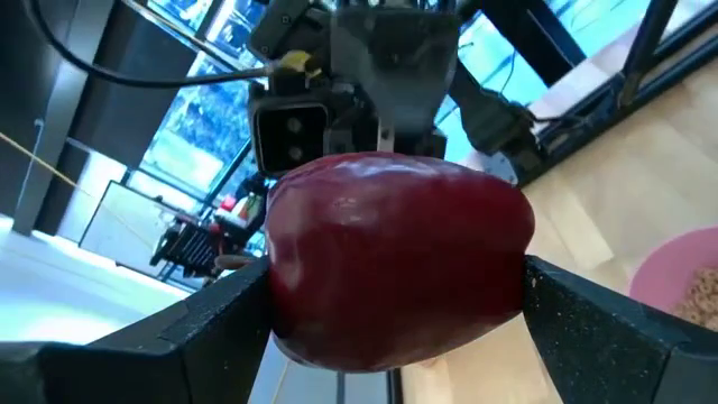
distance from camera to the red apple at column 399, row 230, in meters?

Depth: 0.087 m.

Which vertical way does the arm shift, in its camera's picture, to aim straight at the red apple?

Up from the camera's view.

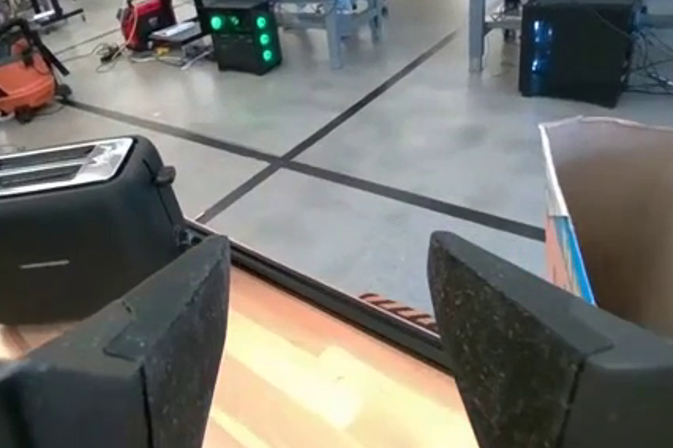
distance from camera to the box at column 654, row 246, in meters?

Depth: 0.225 m.

